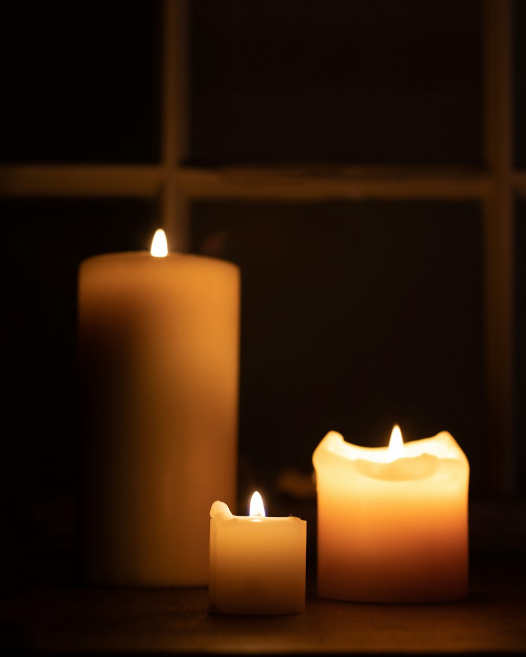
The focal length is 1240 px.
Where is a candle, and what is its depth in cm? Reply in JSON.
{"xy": [157, 410], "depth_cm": 57.8}
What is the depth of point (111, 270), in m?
0.586
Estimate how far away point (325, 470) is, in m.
0.554
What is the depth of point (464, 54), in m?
0.787
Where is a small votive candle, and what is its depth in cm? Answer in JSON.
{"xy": [255, 561], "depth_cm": 51.6}
